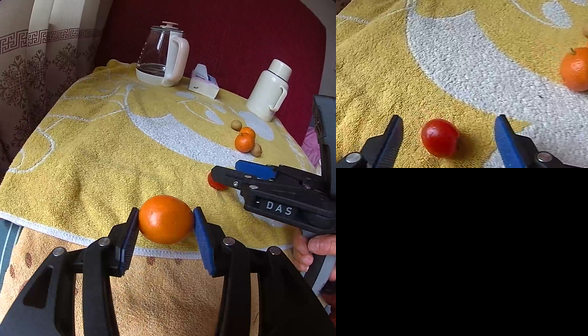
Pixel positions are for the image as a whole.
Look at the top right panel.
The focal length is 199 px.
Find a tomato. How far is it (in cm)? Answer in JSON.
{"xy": [440, 137], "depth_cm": 12.9}
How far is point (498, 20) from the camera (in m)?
0.236
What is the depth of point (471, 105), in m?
0.165
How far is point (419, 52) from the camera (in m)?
0.219
